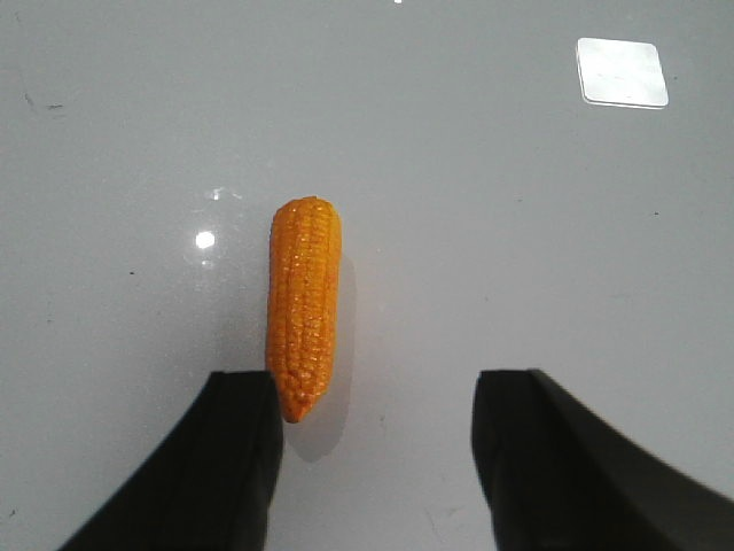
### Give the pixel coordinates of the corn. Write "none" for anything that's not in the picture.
column 304, row 304

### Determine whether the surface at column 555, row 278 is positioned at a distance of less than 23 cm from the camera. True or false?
false

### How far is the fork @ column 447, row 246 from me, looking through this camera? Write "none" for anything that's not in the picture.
none

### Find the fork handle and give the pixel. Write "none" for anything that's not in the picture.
none

